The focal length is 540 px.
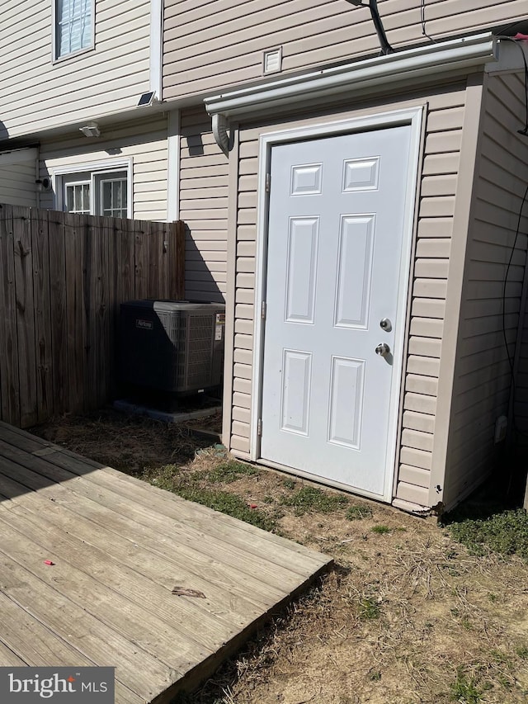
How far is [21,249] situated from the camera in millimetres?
4684

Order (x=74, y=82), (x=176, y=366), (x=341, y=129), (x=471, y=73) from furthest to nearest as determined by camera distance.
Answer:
(x=74, y=82), (x=176, y=366), (x=341, y=129), (x=471, y=73)

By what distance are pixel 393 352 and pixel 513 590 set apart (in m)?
1.44

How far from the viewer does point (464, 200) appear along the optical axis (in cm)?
303

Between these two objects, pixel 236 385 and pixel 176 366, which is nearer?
pixel 236 385

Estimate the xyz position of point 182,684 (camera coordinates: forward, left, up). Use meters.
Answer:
(1.85, 0.28, -1.13)

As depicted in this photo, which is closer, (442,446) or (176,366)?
(442,446)

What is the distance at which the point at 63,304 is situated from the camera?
16.7 ft

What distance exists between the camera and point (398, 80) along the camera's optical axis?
3160mm

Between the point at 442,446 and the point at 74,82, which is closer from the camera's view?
the point at 442,446

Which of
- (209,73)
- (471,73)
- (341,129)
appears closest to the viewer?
(471,73)

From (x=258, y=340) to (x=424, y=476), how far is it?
1517 mm

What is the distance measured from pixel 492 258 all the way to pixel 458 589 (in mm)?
2039

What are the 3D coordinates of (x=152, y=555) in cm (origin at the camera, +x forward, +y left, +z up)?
(257, 53, -97)

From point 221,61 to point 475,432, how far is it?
186 inches

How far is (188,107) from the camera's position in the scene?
249 inches

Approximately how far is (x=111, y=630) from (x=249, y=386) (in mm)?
2316

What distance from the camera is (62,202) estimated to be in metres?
8.40

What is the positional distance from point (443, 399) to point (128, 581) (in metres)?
1.99

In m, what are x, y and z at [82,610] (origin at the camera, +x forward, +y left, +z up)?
(2.13, 0.71, -1.02)

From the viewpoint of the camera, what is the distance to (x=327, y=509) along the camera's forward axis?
136 inches

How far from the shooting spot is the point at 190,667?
1873 mm

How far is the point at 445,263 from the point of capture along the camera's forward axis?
3139mm
